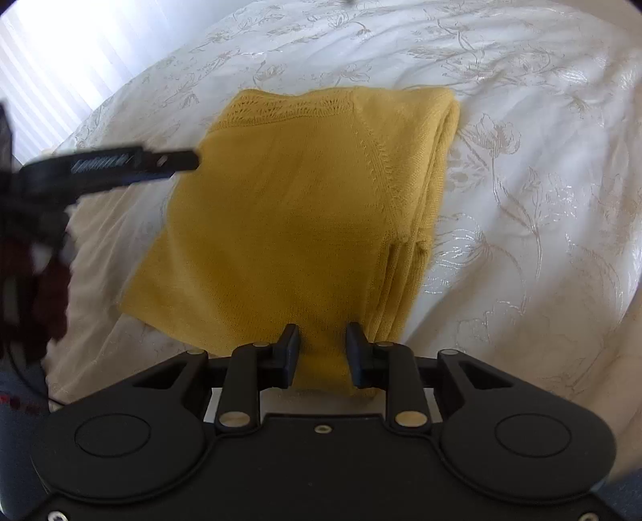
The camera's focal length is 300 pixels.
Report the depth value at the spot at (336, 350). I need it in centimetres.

Approximately 14.5 cm.

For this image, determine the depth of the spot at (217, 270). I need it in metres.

0.179 m.

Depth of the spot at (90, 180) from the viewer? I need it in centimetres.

It's about 12.9 cm away.

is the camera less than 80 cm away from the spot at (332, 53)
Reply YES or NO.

YES

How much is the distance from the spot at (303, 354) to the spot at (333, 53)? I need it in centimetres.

Just about 39.0 cm.

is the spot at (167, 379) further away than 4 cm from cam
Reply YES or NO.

YES

